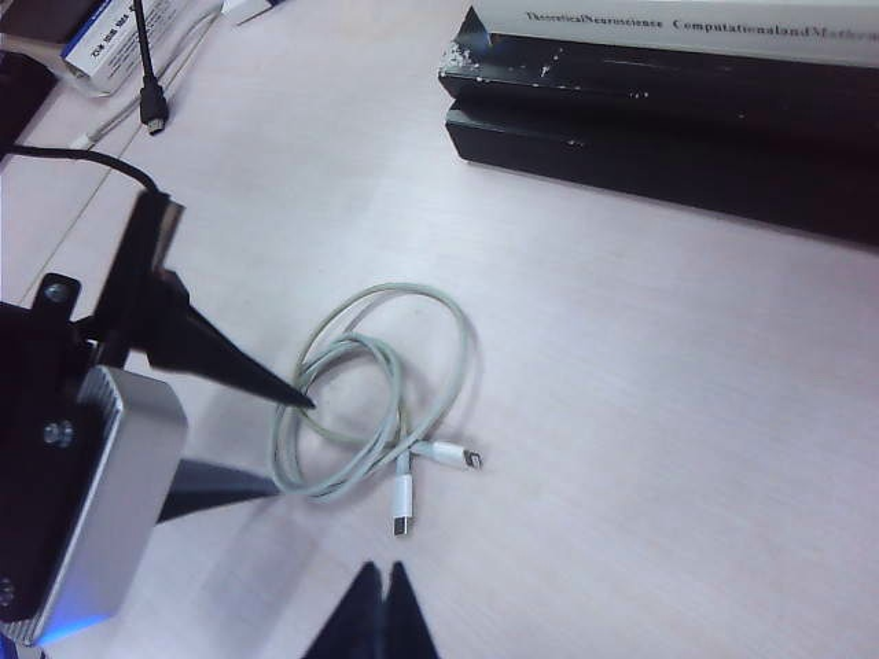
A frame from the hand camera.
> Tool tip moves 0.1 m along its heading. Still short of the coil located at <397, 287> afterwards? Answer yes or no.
Yes.
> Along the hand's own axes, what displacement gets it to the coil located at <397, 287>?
Left: 0.020 m / down: 0.062 m / forward: 0.210 m.
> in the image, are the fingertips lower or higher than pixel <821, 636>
Higher.
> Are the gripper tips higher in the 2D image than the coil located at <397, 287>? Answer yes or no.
No.
